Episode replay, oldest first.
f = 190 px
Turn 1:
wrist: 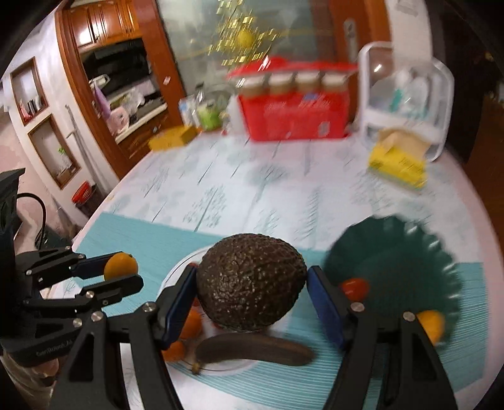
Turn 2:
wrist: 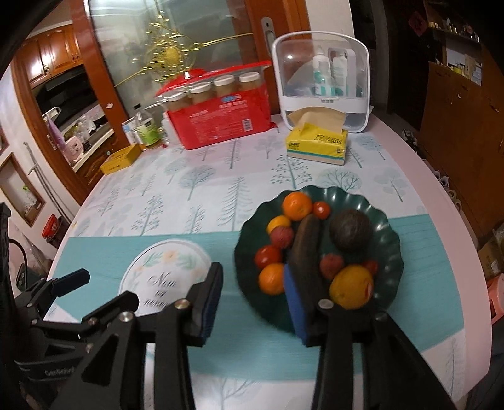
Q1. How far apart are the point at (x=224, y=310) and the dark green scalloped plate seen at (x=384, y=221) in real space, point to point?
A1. ~268mm

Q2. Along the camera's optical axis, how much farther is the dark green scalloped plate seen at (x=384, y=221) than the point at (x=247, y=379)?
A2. ~72mm

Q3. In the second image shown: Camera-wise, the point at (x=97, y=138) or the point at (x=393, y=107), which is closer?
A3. The point at (x=97, y=138)

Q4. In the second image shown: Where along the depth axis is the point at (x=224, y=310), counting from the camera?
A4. ~239mm

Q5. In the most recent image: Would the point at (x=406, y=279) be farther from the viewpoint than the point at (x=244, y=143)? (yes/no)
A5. No

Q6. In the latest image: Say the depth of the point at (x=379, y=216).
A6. ~252mm

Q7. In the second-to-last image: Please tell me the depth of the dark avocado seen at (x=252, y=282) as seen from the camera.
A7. ~95mm

